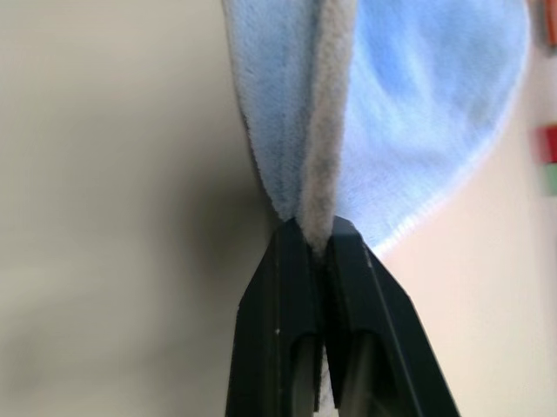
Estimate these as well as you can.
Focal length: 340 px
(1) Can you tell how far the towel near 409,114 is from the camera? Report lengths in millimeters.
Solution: 128 mm
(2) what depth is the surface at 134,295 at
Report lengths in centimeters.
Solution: 8.1 cm
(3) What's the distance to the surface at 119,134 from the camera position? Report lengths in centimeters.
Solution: 8.3 cm
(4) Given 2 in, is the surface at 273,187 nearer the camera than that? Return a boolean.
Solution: false
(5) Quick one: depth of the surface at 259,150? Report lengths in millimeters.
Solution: 98 mm
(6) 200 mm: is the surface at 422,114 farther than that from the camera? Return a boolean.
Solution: false
